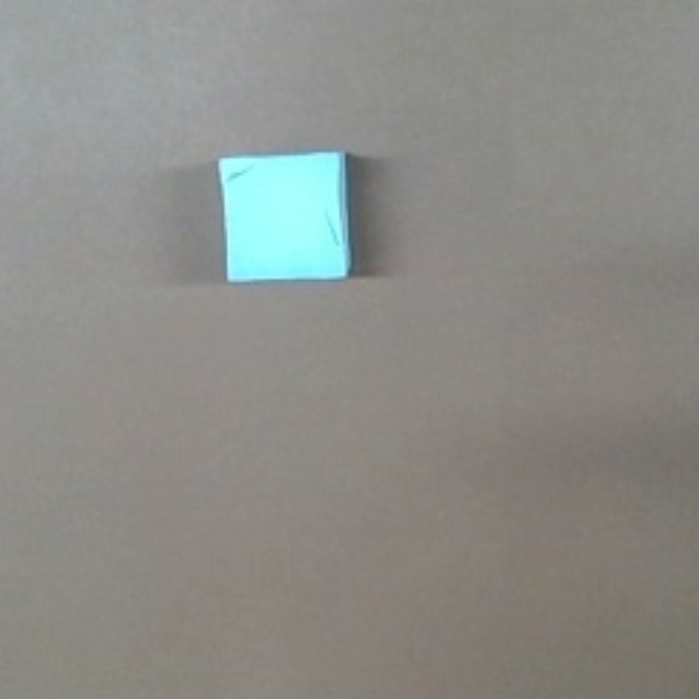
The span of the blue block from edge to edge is 6 cm.
